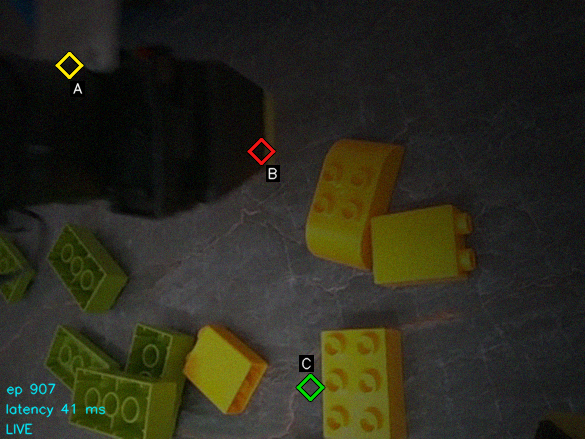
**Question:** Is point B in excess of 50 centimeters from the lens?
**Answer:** no

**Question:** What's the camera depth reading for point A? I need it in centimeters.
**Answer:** 20.7 centimeters

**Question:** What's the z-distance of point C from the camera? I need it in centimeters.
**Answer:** 28.8 centimeters

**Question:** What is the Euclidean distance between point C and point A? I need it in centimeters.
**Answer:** 18.8 centimeters

